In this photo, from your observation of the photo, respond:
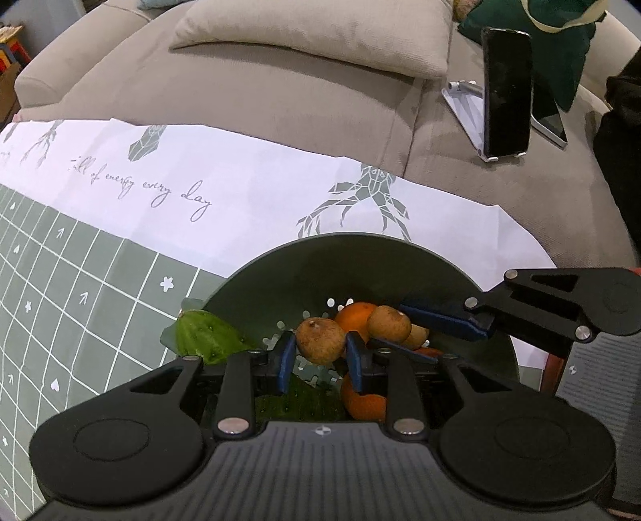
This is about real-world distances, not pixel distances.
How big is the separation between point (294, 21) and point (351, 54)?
3.62 inches

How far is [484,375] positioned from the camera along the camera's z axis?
0.252 feet

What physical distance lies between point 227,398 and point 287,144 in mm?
282

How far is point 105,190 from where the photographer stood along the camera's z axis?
0.274m

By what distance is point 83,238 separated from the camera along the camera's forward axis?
25.1 centimetres

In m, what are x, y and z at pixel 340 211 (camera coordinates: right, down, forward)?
(0.016, -0.050, 0.267)

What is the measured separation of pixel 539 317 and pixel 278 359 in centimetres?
11.5

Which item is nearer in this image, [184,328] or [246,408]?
[246,408]

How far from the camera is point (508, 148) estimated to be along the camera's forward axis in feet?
0.937

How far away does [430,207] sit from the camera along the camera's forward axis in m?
0.274

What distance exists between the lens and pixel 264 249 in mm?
253

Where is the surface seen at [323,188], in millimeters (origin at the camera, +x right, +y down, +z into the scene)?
(1, -75, 276)

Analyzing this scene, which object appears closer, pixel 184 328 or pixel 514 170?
pixel 184 328

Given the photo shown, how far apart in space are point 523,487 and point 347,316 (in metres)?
0.164

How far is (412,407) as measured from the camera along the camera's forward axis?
0.067m

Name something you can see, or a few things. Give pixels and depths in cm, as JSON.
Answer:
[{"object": "brown fruit", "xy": [321, 341], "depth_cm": 14.3}]

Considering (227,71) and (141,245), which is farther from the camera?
(227,71)

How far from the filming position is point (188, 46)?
370 millimetres
